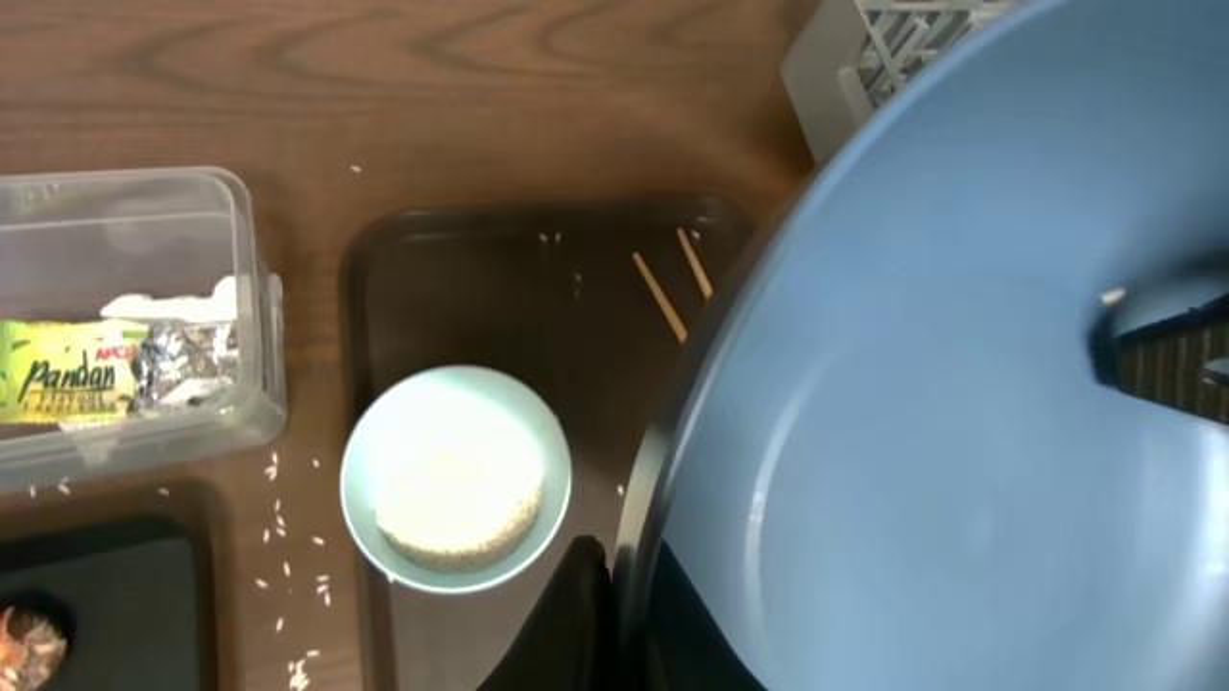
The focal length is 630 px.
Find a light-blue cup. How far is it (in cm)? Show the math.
Location: (488, 386)
Edge pixels: (340, 480), (571, 480)
Size in the image = 571 - 340 = 231 px
Real size ≈ 11.9 cm
Depth = focal length · real size / size in the image = 630 · 11.9 / 231 = 32.5 cm
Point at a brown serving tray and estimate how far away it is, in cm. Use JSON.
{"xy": [496, 286], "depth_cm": 42.3}
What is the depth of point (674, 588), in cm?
7.4
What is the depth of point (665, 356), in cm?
43.0
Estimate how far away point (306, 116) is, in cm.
44.2
